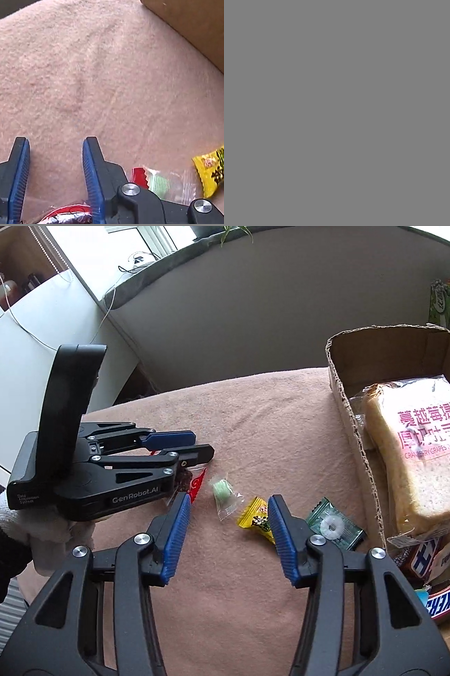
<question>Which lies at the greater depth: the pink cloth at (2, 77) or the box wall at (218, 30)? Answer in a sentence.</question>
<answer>Between the pink cloth at (2, 77) and the box wall at (218, 30), the one lying at greater depth is the box wall.</answer>
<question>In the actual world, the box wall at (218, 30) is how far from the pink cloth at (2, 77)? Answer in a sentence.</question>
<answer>The segment joining the box wall at (218, 30) and the pink cloth at (2, 77) has a length of 15.4 cm.</answer>
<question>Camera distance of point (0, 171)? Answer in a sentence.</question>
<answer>From the lens, point (0, 171) is about 9.1 cm away.</answer>
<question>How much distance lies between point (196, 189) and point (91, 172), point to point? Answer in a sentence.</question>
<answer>Point (196, 189) and point (91, 172) are 8.2 cm apart.</answer>
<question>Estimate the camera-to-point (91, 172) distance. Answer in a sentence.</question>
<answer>Looking through the camera, point (91, 172) is about 10.0 cm away.</answer>
